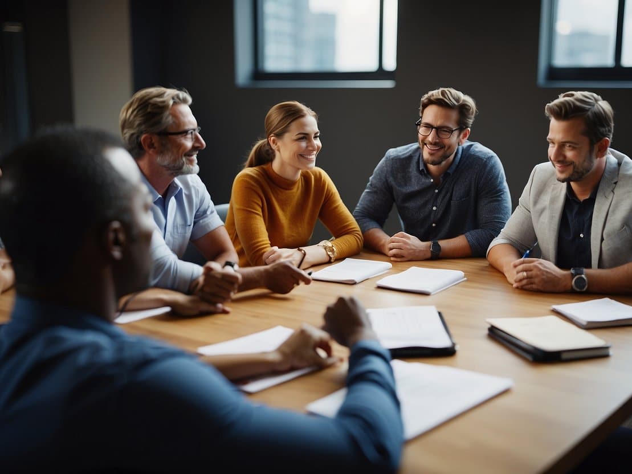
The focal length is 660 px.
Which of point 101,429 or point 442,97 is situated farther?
point 442,97

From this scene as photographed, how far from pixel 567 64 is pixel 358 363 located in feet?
10.3

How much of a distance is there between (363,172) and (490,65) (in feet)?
3.52

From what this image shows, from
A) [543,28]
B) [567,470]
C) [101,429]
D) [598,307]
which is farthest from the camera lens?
[543,28]

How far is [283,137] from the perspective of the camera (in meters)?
2.74

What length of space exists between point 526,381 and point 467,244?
4.40 feet

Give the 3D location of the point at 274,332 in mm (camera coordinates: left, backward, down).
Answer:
(100, -1601, 234)

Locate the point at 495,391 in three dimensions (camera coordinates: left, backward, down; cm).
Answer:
(-34, -125, 29)

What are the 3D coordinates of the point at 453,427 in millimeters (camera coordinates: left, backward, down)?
(-234, -1110, 323)

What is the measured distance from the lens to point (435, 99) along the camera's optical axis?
286 centimetres

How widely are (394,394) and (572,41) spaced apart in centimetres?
322

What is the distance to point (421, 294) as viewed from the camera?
6.61 ft

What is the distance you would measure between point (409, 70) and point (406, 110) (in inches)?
9.6

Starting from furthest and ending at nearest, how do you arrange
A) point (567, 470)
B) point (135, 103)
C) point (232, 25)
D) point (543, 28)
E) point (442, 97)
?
1. point (232, 25)
2. point (543, 28)
3. point (442, 97)
4. point (135, 103)
5. point (567, 470)

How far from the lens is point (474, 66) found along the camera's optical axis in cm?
378

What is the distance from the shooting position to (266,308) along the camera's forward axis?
1.85 meters

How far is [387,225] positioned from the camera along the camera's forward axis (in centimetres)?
426

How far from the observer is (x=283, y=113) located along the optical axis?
2.79 m

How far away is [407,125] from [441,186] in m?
1.27

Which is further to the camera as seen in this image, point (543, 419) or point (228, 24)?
point (228, 24)

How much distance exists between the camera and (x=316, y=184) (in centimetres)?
286

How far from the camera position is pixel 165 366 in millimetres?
792

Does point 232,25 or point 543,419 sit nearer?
point 543,419
